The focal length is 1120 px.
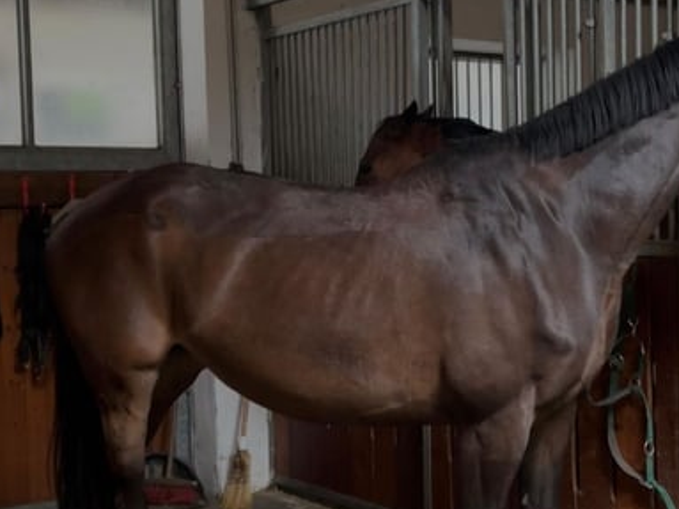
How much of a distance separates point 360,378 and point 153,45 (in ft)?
8.87

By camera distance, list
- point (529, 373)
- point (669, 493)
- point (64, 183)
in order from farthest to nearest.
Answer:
point (64, 183) > point (669, 493) > point (529, 373)

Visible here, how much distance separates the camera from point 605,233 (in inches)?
95.4

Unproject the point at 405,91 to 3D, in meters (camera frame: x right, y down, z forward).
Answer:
(0.24, -0.58, 4.04)

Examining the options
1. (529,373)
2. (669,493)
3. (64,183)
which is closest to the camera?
(529,373)

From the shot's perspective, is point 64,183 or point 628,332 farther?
point 64,183

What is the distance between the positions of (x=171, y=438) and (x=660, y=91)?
296 cm

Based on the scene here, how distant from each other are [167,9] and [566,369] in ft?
9.85

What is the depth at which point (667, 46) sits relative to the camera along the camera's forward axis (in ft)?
7.83

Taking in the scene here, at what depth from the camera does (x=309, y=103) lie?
4.51 metres

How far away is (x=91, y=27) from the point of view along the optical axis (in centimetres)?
468

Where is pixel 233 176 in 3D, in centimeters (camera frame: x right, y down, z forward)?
(-25, -18, 271)

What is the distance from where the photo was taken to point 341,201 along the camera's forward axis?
102 inches

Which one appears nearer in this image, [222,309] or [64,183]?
[222,309]

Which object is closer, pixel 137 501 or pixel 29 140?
pixel 137 501

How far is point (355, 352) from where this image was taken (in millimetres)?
2473

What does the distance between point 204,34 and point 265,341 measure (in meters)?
2.35

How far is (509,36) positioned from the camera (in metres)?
3.27

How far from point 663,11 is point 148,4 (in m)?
2.29

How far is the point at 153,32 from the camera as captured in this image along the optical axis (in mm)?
4790

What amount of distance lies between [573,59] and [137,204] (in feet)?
4.38

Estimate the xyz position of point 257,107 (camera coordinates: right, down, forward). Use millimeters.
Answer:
(-331, -603, 4689)

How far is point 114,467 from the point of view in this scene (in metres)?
2.74
